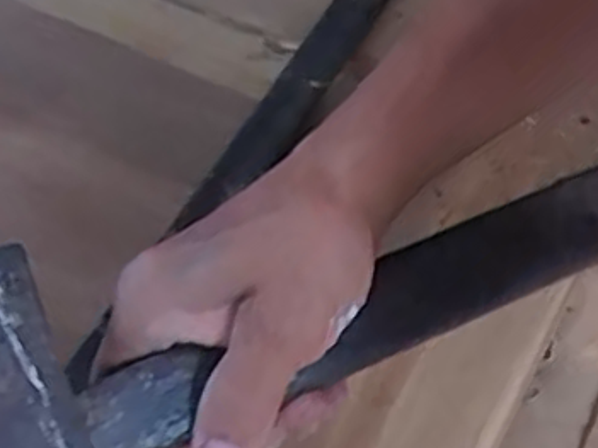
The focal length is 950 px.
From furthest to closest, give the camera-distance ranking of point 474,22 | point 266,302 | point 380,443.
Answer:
point 380,443 → point 474,22 → point 266,302

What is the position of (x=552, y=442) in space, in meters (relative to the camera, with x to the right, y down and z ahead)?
(0.131, 0.112, 0.484)

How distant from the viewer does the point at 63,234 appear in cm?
54.7

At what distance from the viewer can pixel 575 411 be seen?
1.620 ft

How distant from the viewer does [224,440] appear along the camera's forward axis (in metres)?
0.338

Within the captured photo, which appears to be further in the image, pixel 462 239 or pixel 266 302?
pixel 462 239

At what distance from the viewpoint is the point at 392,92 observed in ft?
1.216

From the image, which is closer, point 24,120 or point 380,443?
point 380,443

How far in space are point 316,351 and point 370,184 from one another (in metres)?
0.067

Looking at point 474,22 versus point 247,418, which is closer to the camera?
point 247,418

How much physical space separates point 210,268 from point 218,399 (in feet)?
0.154

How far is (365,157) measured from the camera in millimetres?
359

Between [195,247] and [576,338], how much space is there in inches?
10.30

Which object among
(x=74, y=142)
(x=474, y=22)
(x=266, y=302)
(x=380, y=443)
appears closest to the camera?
(x=266, y=302)

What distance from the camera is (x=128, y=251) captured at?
53.5 centimetres

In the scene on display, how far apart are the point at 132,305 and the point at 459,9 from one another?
178 millimetres

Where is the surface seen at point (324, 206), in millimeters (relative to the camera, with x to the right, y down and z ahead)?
(9, -6, 339)

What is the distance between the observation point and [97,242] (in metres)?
0.543

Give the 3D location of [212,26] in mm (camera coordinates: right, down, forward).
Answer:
(-58, -132, 648)

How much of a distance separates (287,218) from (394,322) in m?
0.074

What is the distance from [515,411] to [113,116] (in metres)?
0.302

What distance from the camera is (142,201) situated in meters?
0.558

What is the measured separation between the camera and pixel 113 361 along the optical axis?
0.358 meters
